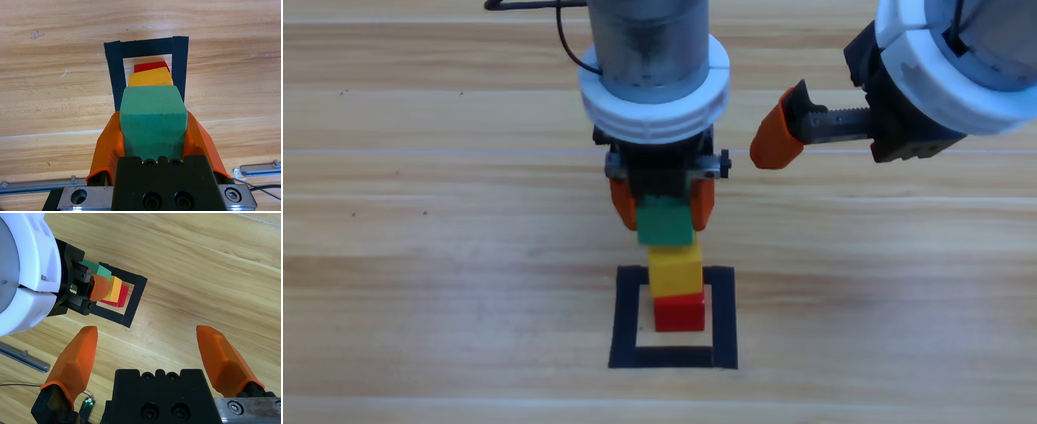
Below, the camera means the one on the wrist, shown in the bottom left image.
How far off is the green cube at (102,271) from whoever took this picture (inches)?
8.6 in from the camera.
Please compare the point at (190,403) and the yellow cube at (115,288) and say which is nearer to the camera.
The point at (190,403), by the look of it.
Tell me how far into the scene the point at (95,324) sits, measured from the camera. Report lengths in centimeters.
Approximately 35.4 cm.
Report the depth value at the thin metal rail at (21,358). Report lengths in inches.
The depth is 14.7 in.
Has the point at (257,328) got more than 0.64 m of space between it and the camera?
no
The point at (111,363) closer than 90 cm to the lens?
yes
